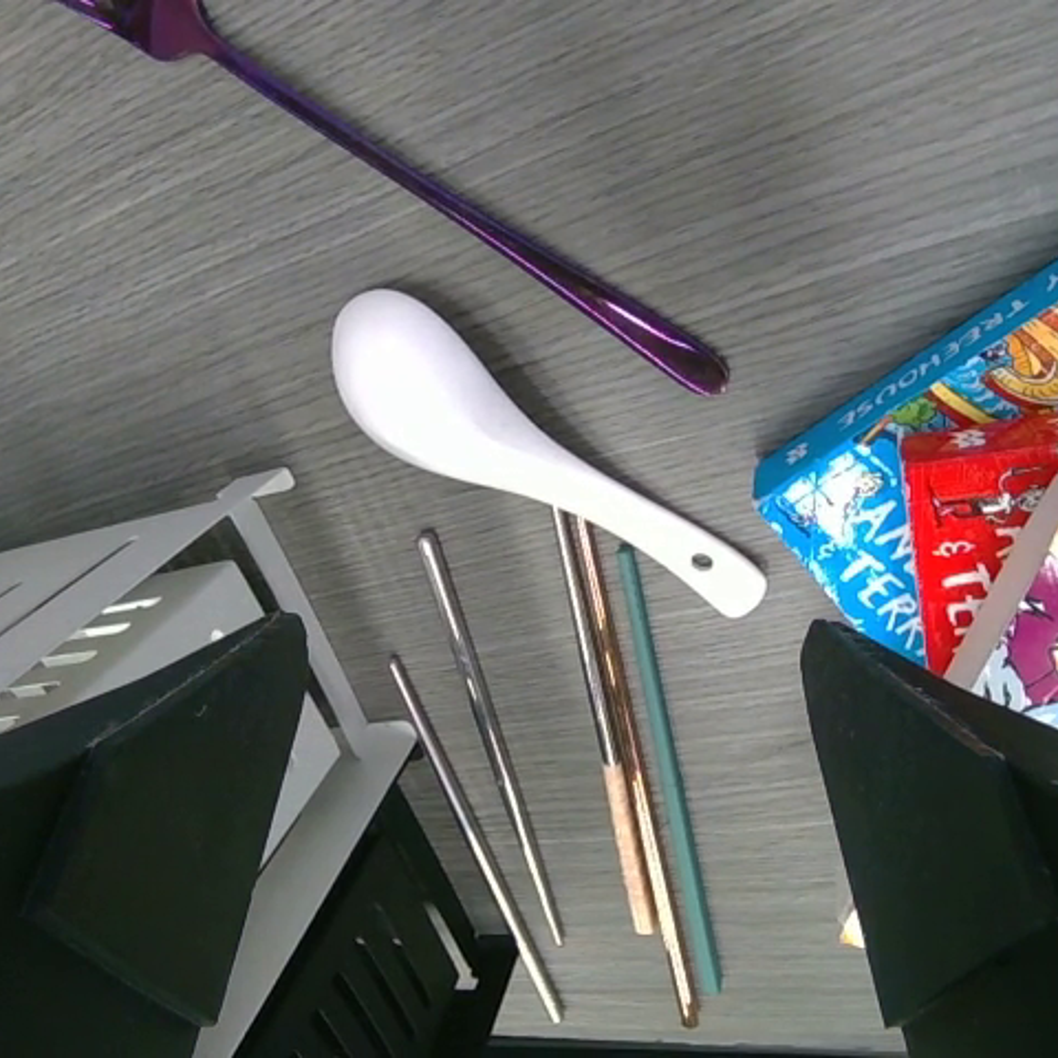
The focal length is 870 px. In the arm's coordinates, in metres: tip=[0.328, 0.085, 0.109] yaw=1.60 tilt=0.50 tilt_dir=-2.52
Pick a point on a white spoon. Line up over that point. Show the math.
White spoon: pixel (413, 384)
Where the gripper would land: (657, 443)
Error right in the image ~ -0.060 m
Error up in the image ~ 0.016 m
Image right, in the arm's axes = (cos(yaw), sin(yaw)) = (cos(1.60), sin(1.60)) = (-0.029, 1.000)
Image up, in the arm's axes = (-sin(yaw), cos(yaw)) = (-1.000, -0.029)
Move = error right * image right + error up * image up = -0.060 * (-0.029, 1.000) + 0.016 * (-1.000, -0.029) = (-0.014, -0.060) m
Target = tip + move = (0.328, 0.085) + (-0.014, -0.060) = (0.314, 0.025) m
Distance to move = sqrt((-0.014)**2 + (-0.060)**2) = 0.062 m
Lined up before the move (within 0.02 m)? 0.062 >= 0.02, so no
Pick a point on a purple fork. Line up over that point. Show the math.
Purple fork: pixel (173, 31)
Where the gripper would land: (657, 443)
Error right in the image ~ -0.123 m
Error up in the image ~ 0.097 m
Image right, in the arm's axes = (cos(yaw), sin(yaw)) = (cos(1.60), sin(1.60)) = (-0.029, 1.000)
Image up, in the arm's axes = (-sin(yaw), cos(yaw)) = (-1.000, -0.029)
Move = error right * image right + error up * image up = -0.123 * (-0.029, 1.000) + 0.097 * (-1.000, -0.029) = (-0.093, -0.126) m
Target = tip + move = (0.328, 0.085) + (-0.093, -0.126) = (0.235, -0.041) m
Distance to move = sqrt((-0.093)**2 + (-0.126)**2) = 0.157 m
Lined up before the move (within 0.02 m)? 0.157 >= 0.02, so no
